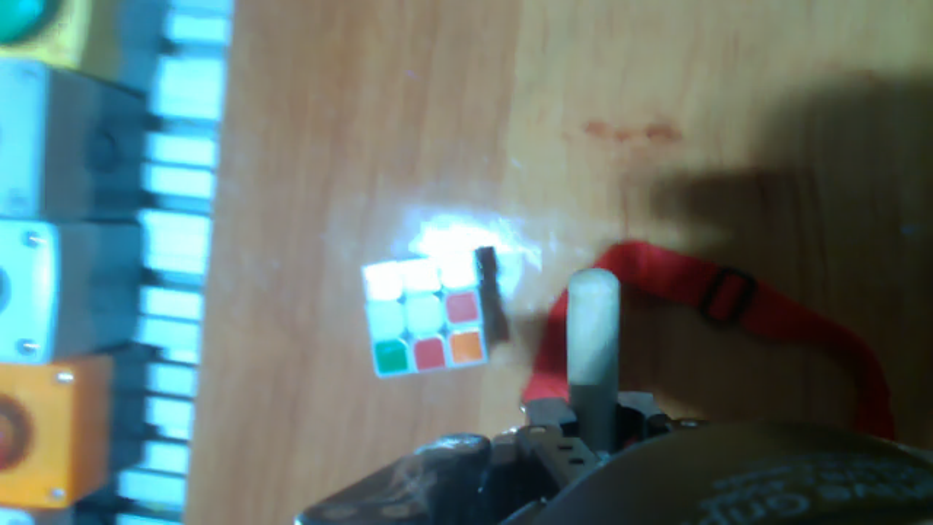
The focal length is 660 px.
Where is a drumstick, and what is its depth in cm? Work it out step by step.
Pixel: (592, 343)
Endpoints: (568, 358), (619, 359)
Apparent size = √((619 - 568)² + (359 - 358)²) = 51 px
True size ≈ 1.3 cm
Distance = focal length × true size / apparent size = 660 × 1.3 / 51 = 16.8 cm
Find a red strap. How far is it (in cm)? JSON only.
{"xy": [758, 317], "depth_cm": 34.4}
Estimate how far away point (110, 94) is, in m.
0.351
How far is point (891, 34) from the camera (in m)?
0.337
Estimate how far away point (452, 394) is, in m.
0.368
